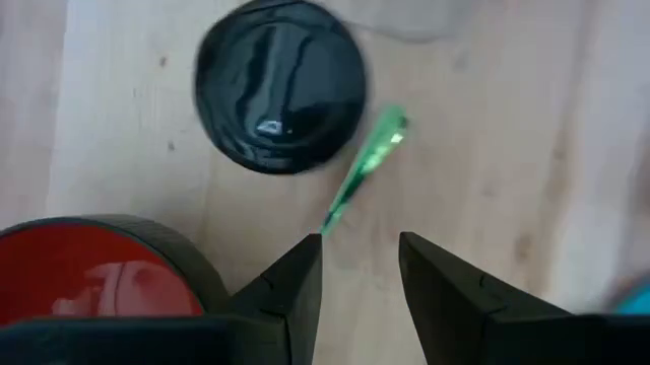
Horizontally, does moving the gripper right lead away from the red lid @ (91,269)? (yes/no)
Yes

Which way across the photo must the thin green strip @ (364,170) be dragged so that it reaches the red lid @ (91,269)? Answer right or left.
Left

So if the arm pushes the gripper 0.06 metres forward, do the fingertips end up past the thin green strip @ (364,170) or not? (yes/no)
No

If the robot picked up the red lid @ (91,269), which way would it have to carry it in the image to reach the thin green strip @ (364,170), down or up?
Up

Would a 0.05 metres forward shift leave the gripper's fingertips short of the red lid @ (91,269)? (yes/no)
No

